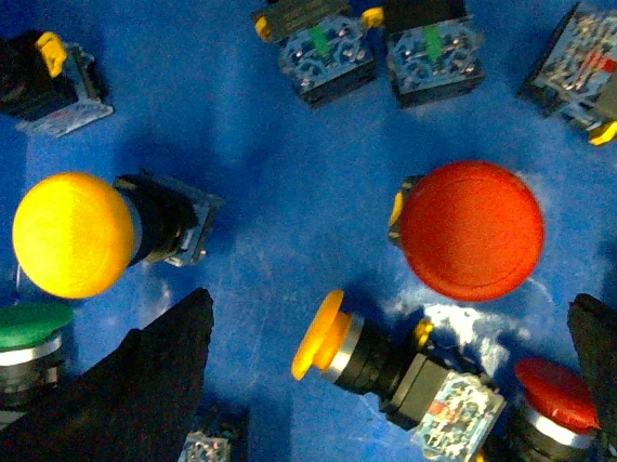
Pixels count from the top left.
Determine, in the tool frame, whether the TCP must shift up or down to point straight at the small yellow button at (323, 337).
Down
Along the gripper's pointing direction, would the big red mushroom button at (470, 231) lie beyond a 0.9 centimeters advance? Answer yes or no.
Yes
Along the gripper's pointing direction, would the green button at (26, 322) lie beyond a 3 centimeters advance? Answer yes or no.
Yes
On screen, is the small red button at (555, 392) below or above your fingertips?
Below
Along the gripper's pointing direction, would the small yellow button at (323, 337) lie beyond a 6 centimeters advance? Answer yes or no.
No
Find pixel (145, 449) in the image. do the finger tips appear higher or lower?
Higher
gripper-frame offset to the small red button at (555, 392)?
6.7 centimeters to the right / 6.6 centimeters down / 2.4 centimeters forward
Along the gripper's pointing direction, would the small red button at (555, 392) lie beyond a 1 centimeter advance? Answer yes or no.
Yes
